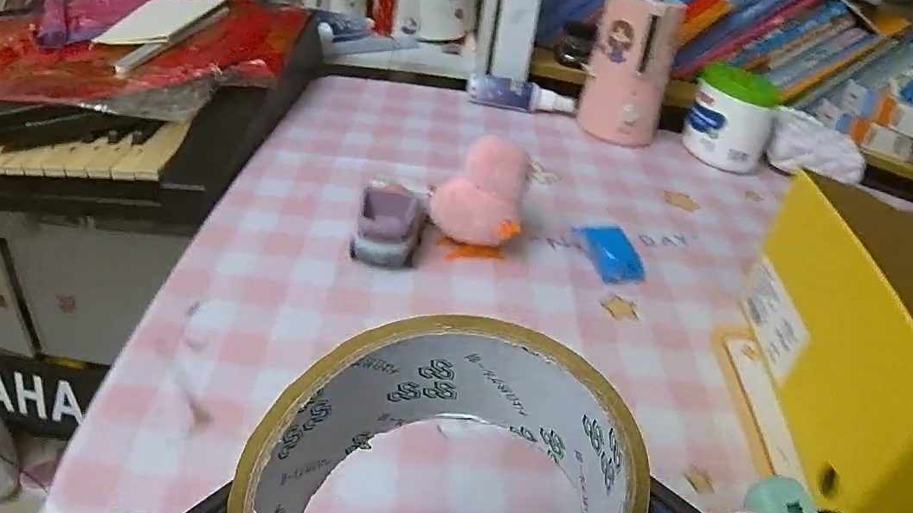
Measured in real life, the narrower of the pink plush toy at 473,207 and the pink cylindrical holder at 637,39 is the pink plush toy.
In the frame, the pink cylindrical holder at 637,39 relative to the pink plush toy is on the right.
Relative to the pink plush toy, the green lid is on the right in the image.
Sliding the green lid over to the pink plush toy would move it in the image in this vertical direction: down.
